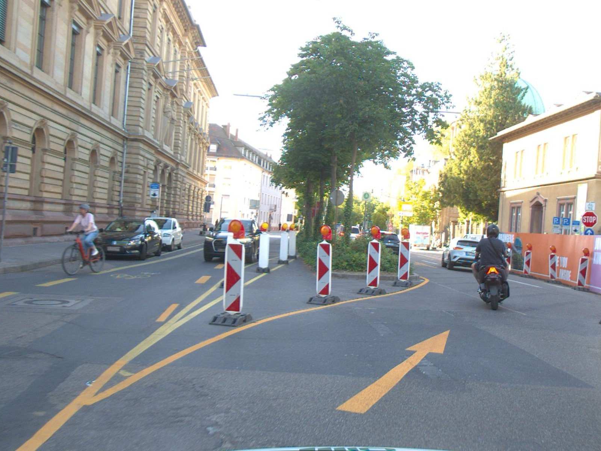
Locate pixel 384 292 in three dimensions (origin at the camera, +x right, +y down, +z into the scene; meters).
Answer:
(1.96, 1.49, 14.09)

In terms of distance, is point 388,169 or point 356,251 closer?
point 356,251

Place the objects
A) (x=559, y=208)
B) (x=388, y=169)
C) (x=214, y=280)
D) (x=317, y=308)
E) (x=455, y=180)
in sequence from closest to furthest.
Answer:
1. (x=317, y=308)
2. (x=214, y=280)
3. (x=388, y=169)
4. (x=559, y=208)
5. (x=455, y=180)

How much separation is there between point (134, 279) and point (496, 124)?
155 feet

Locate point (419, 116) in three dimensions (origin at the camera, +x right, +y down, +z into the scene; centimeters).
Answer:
(401, -351, 2034)

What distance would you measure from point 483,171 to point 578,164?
1538 centimetres

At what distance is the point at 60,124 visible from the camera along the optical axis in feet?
82.5

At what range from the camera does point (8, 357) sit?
666 centimetres

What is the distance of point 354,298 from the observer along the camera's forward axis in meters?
12.8

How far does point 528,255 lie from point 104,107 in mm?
22403

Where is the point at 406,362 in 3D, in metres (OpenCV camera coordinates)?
(1.22, 1.49, 6.91)

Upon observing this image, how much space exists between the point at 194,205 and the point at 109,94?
114 feet

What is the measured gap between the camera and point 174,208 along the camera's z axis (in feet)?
162

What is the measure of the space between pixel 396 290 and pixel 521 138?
37.0 meters

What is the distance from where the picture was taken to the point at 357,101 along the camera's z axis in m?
19.0

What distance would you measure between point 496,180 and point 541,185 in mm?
9781

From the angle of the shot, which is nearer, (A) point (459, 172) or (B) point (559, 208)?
(B) point (559, 208)

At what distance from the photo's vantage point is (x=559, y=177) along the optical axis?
4191 centimetres

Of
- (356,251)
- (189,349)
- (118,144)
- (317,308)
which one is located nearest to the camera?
(189,349)

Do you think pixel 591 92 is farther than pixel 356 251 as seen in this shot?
Yes

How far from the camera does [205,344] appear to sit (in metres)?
7.59

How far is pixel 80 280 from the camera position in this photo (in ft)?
47.2

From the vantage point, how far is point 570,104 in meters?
39.0
